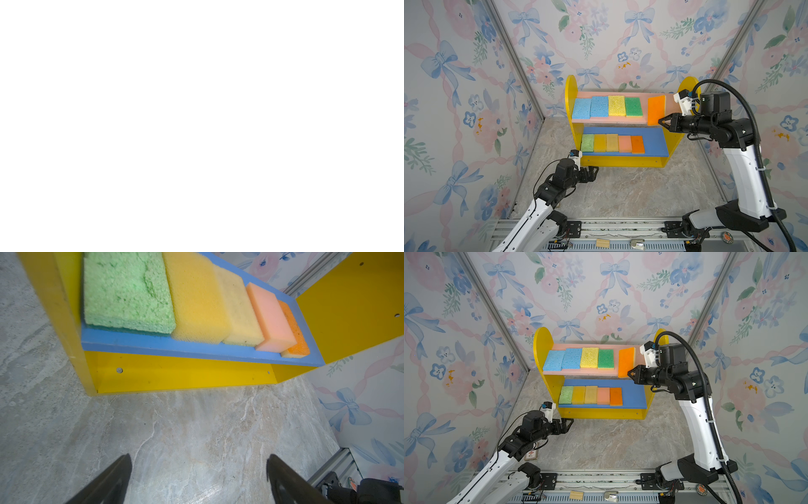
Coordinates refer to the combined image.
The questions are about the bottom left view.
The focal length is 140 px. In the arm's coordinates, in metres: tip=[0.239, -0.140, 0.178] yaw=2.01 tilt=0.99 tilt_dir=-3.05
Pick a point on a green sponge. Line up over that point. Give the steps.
Green sponge: at (126, 291)
Where the gripper would land: (148, 456)
Error right in the picture ≈ -0.066 m
Error up in the picture ≈ 0.123 m
Picture right, in the arm's axes = (cos(yaw), sin(yaw)) = (cos(2.01), sin(2.01)) = (-0.425, 0.905)
Picture up, in the arm's axes = (-sin(yaw), cos(yaw)) = (-0.905, -0.425)
Move = error right × picture right + error up × picture up = -0.066 × (-0.425, 0.905) + 0.123 × (-0.905, -0.425) = (-0.083, -0.112) m
New position = tip + move = (0.239, -0.140) + (-0.083, -0.112) = (0.156, -0.252) m
Distance to move = √((-0.083)² + (-0.112)²) = 0.139 m
Lined up already (within 0.02 m)? 0.139 ≥ 0.02, so no
